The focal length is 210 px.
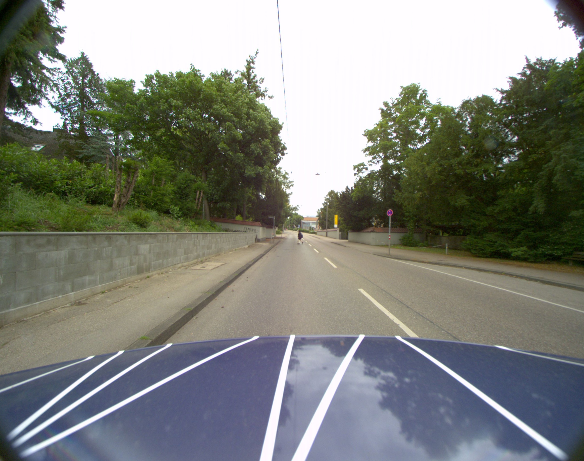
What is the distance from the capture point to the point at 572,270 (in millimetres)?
9075

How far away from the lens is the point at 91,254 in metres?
3.97

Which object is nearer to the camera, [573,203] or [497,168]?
[573,203]

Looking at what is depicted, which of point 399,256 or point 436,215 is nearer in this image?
point 399,256

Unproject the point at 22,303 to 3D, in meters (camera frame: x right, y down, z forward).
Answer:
(-3.91, 1.02, 2.96)

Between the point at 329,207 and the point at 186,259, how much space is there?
57.7m

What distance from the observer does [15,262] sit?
2882mm

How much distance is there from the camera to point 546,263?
10.3 metres

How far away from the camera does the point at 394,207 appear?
84.0 feet

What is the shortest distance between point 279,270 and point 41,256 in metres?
6.43

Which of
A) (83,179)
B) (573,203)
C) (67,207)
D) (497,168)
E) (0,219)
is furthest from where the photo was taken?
(497,168)

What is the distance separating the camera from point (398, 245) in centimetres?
2143

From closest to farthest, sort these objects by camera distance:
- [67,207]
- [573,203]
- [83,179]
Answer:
1. [67,207]
2. [83,179]
3. [573,203]

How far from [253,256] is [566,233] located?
1589 cm

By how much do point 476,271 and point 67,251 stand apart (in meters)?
13.0

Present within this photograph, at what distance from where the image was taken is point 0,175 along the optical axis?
5106 mm

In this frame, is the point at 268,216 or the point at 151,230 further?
the point at 268,216

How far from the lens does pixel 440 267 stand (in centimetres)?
999

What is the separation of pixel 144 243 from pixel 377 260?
1064cm

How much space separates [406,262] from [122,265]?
40.3 feet

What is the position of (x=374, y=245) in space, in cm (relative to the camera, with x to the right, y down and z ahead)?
(881, 139, 2212)

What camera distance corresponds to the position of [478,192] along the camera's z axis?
13142 mm

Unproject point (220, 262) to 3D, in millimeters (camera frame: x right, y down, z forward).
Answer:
(-3321, 1352, 9327)
